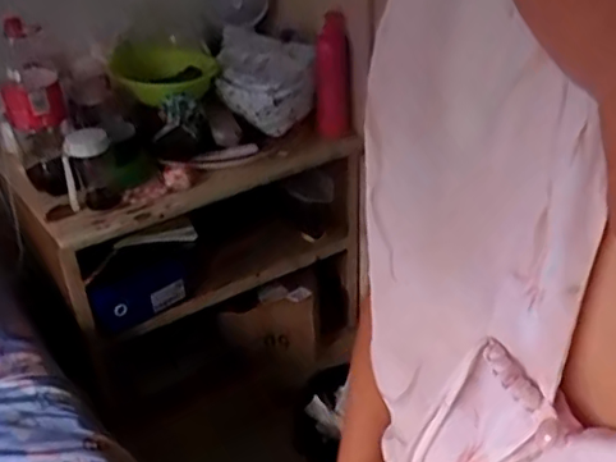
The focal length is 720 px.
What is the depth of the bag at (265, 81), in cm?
158.7
